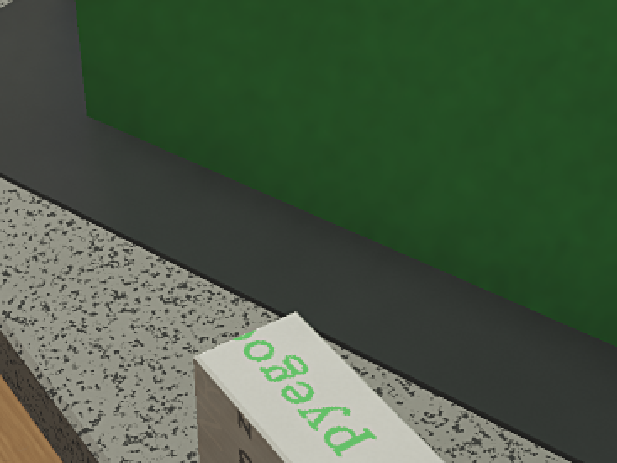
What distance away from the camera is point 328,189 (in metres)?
0.46

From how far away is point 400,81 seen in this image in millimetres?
416

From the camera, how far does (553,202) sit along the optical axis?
40.7 centimetres

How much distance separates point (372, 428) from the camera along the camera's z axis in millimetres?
299

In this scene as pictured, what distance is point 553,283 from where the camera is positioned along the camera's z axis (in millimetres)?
423

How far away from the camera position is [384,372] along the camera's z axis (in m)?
0.42

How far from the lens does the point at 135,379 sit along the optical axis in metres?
0.41

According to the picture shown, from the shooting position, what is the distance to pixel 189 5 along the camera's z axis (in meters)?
0.45
